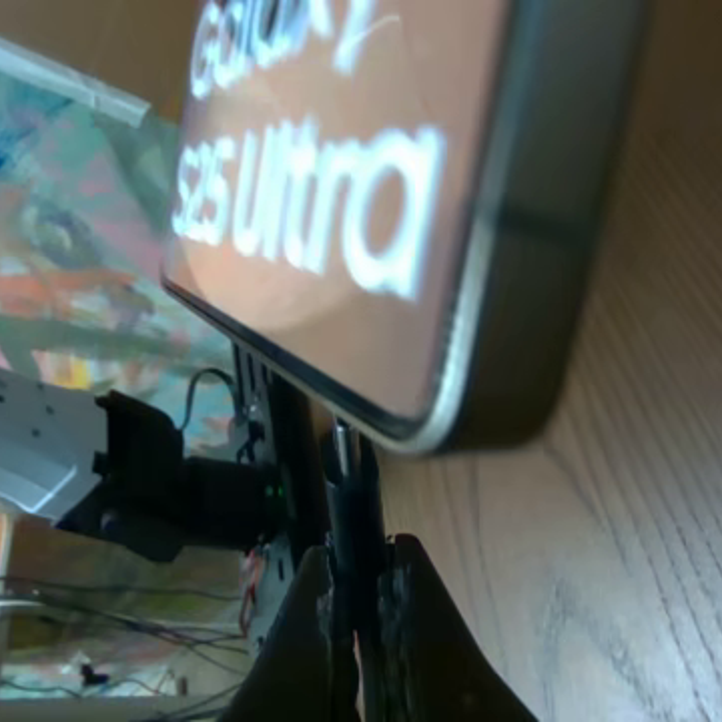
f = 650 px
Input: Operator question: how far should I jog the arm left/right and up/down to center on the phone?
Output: Move the gripper 0.2in to the right and 2.7in up.
